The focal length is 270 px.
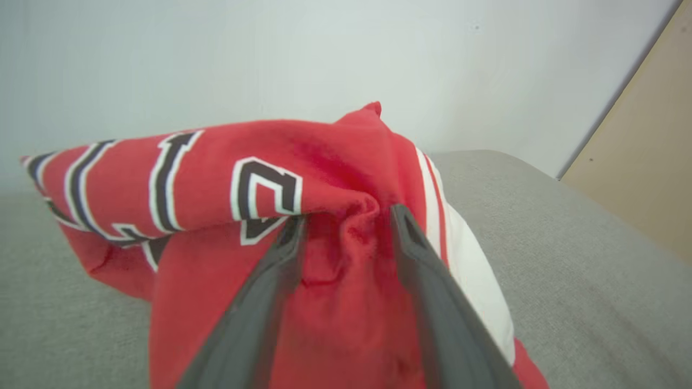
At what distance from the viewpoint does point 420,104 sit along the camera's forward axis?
21.88 inches

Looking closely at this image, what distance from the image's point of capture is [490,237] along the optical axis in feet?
0.944

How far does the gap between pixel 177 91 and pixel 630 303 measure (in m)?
0.598

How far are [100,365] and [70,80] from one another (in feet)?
1.157

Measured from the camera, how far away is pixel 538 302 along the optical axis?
0.227 metres

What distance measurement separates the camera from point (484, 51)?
1.780 feet

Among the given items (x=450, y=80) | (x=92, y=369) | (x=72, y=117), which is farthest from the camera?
(x=450, y=80)

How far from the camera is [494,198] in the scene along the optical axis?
375 millimetres

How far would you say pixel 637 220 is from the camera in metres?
0.728

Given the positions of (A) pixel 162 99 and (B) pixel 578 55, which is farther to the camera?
(B) pixel 578 55

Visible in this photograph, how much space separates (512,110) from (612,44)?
390 millimetres

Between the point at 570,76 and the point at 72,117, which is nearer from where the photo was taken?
the point at 72,117

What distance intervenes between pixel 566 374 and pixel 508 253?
4.69 inches

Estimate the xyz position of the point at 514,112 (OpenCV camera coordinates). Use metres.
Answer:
(0.456, -0.255, 0.693)

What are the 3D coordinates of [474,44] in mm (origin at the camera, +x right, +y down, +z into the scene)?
(266, -335, 525)

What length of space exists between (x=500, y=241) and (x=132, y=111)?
492mm

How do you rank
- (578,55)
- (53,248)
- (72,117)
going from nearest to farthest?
(53,248), (72,117), (578,55)

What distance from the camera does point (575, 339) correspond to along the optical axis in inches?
8.04

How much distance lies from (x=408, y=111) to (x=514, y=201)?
0.933ft

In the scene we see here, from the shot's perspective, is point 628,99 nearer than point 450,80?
No

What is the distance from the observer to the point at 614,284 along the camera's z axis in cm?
27.5

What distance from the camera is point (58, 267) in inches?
6.40

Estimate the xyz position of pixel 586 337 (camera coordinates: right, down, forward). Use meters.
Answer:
(0.202, 0.110, 0.209)
